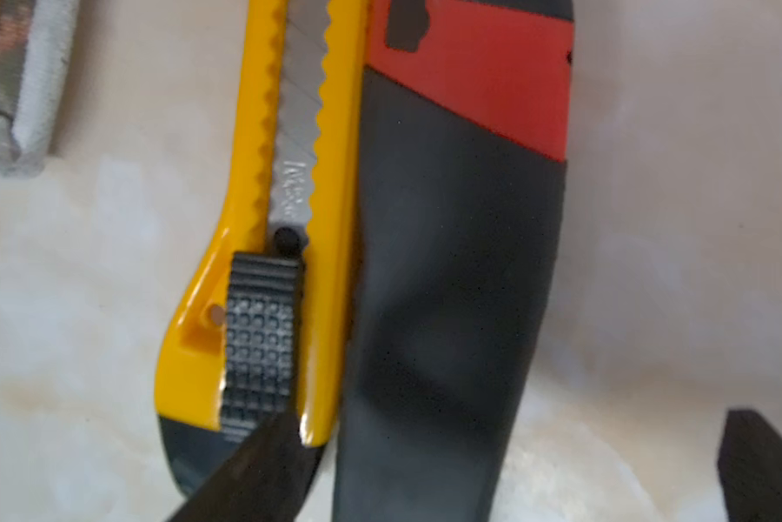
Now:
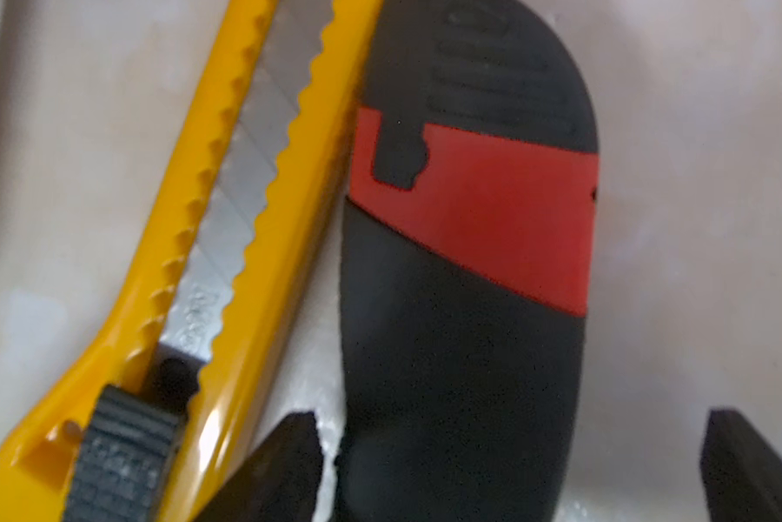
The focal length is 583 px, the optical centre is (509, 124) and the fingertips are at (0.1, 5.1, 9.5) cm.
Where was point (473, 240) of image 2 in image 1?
[467, 93]
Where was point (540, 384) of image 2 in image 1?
[524, 217]
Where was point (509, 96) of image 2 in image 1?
out of view
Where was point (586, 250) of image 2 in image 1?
[563, 103]
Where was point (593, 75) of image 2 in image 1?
out of view
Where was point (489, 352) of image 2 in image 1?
[482, 189]
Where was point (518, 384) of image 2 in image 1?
[506, 217]
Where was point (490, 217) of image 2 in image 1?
[481, 73]
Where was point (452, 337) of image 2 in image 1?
[452, 176]
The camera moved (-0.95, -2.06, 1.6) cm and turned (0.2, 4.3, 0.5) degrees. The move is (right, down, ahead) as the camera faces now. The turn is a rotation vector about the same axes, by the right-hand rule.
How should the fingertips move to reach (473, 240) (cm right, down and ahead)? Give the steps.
Same point in image 1: (467, 93)
Lens distortion: small
With the camera's turn undone = (467, 93) rotated by (-0.2, -4.3, -0.5) degrees = (422, 95)
Shift in y = 95 - 240 = -145 px
Pixels from centre = 95 - 124 = -29 px
Depth = (focal length · move down - pixels from centre · move ahead) / shift = (583 · (-2.06) - (-29) · 1.6) / (-145) = (-1200.98 - (-46.4)) / (-145) = -1154.58 / (-145) = 8.0 cm
Right of the camera = (x - centre x) · depth / focal length = (473 - 509) · 8.0 / 583 = -0.5 cm
Down from the camera = (y - centre y) · depth / focal length = (240 - 124) · 8.0 / 583 = 1.6 cm
From the fingertips = (right, down, depth) - fingertips = (-0.5, 1.6, 8.0) - (0.1, 5.1, 9.5) = (-0.6, -3.5, -1.5) cm
Between the fingers? no
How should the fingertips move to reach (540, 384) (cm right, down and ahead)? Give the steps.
Same point in image 1: (524, 217)
Lens distortion: small
With the camera's turn undone = (524, 217) rotated by (-0.2, -4.3, -0.5) degrees = (481, 219)
Shift in y = 219 - 384 = -165 px
Pixels from centre = 219 - 124 = 95 px
Depth = (focal length · move down - pixels from centre · move ahead) / shift = (583 · (-2.06) - 95 · 1.6) / (-165) = (-1200.98 - 152) / (-165) = -1352.98 / (-165) = 8.2 cm
Right of the camera ≈ 0.4 cm
Down from the camera ≈ 3.4 cm
From the fingertips = (right, down, depth) - fingertips = (0.4, 3.4, 8.2) - (0.1, 5.1, 9.5) = (0.3, -1.7, -1.3) cm
Between the fingers? no
